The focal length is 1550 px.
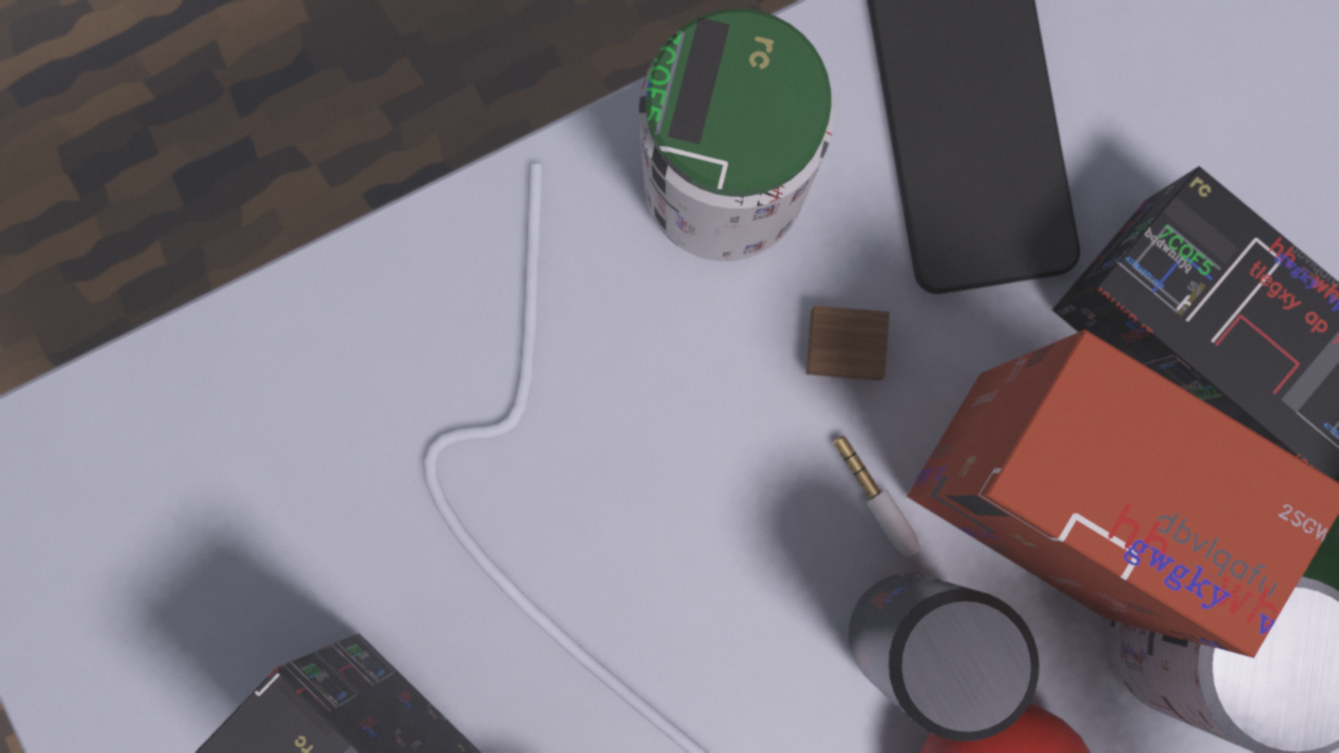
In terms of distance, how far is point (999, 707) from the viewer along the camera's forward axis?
542mm

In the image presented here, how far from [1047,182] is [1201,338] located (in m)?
0.11

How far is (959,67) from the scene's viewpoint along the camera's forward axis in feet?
2.26

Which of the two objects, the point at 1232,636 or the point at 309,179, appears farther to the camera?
the point at 309,179

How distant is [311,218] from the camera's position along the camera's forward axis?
1526mm

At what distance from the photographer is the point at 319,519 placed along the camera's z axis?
2.235 feet

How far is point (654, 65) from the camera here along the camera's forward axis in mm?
546

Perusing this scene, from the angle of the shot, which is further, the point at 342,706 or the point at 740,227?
the point at 740,227

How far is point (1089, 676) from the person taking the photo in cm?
67.5

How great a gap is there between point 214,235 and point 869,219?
99.2 centimetres

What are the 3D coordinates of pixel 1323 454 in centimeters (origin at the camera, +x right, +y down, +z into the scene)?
(25.7, 3.1, 61.0)

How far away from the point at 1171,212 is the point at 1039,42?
11.5 centimetres

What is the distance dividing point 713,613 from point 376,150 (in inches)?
37.96

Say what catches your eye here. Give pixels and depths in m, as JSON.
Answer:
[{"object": "plug", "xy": [880, 503], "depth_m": 0.671}, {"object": "block", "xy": [847, 343], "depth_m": 0.669}]

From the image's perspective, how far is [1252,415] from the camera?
0.61 metres

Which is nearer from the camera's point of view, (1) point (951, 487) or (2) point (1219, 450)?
(2) point (1219, 450)

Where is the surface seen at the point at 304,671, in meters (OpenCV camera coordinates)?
(-0.131, 0.106, 0.558)

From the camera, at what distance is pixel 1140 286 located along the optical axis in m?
0.62
